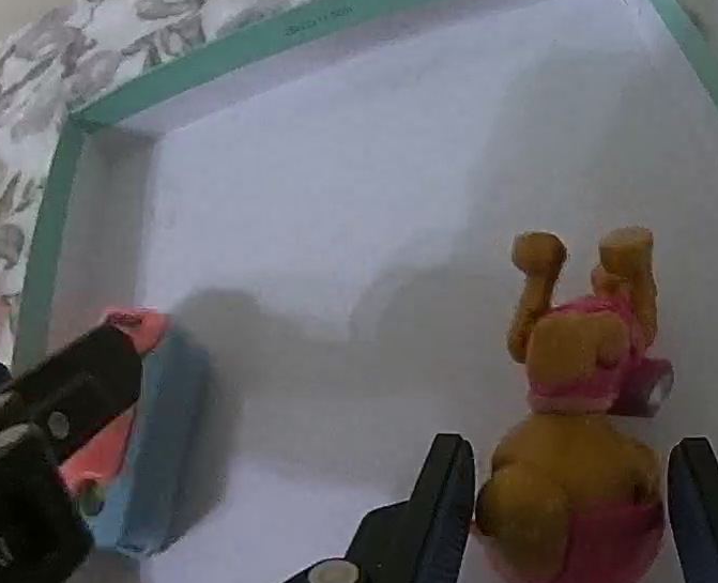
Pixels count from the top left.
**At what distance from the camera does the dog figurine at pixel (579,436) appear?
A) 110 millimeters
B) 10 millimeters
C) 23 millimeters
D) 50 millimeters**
A)

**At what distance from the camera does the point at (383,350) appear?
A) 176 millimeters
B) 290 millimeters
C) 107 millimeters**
A)

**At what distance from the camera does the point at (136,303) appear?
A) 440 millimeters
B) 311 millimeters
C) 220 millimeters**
C)

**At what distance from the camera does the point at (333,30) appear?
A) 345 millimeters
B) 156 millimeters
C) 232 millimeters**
C)

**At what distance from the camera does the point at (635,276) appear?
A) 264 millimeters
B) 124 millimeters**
B)

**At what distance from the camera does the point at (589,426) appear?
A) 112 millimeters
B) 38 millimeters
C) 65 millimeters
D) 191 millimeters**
A)

